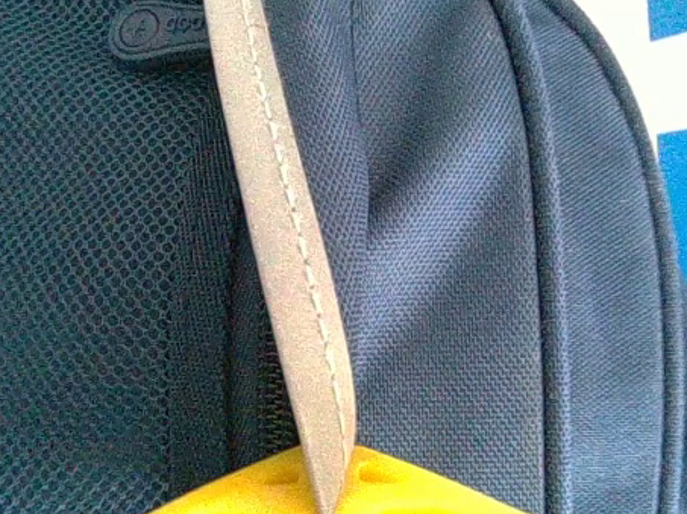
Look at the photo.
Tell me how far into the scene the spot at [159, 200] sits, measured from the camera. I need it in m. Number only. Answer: 0.099
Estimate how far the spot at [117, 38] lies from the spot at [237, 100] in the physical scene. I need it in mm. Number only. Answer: 38
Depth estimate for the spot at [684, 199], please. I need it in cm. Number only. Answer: 73.0
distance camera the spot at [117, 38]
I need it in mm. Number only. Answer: 103
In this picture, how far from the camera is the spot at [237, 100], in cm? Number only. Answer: 8.1
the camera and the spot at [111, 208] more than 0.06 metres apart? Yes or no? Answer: Yes.
